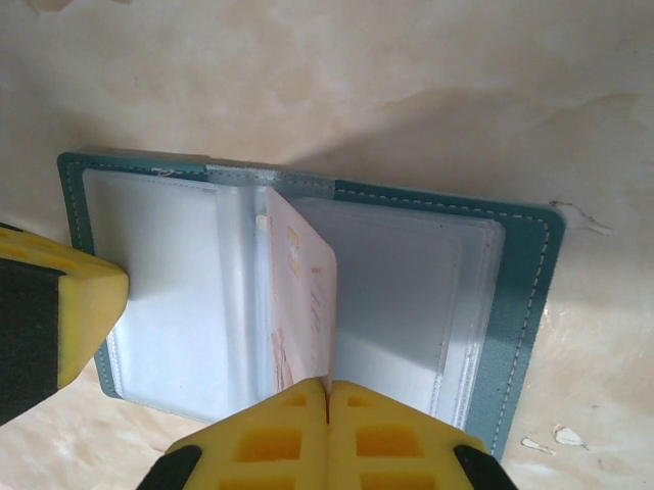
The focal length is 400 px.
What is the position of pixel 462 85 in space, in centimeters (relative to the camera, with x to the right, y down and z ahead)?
(3.4, -4.1, 9.9)

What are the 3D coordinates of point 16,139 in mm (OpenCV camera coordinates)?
(-113, -40, 144)

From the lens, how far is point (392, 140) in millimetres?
109

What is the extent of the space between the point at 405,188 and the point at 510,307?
4.5cm

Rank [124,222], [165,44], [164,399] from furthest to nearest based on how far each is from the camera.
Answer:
[164,399] > [124,222] > [165,44]

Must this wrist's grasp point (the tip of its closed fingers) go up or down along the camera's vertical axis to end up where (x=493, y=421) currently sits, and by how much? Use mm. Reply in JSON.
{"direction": "down", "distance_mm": 20}

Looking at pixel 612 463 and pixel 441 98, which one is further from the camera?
pixel 612 463

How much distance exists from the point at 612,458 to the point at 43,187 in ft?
0.708

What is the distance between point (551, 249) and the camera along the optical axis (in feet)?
0.350

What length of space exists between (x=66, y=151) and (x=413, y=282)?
126 mm

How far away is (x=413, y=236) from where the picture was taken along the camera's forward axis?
114 mm

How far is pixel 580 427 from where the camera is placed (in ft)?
0.404

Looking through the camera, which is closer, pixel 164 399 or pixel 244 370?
pixel 244 370

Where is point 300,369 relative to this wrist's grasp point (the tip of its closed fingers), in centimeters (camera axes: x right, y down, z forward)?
(-0.7, -0.4, 1.1)

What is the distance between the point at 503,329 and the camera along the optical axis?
0.116 metres

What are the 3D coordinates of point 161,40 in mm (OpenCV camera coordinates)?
(-48, -61, 116)

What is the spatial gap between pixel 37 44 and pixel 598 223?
175 millimetres

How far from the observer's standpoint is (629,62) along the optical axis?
0.089 meters

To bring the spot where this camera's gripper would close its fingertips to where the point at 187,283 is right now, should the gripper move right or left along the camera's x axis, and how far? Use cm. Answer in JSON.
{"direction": "left", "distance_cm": 4.7}

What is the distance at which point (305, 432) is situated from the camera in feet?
0.223

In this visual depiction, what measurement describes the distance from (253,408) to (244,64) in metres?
0.090

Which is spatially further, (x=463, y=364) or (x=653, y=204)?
(x=463, y=364)

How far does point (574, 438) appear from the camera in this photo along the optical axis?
0.125m

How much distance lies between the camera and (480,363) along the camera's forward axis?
0.122 m

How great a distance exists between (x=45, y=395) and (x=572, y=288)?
5.93 inches

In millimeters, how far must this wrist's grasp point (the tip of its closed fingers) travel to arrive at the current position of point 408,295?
41

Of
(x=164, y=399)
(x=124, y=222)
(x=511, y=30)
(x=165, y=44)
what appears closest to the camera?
(x=511, y=30)
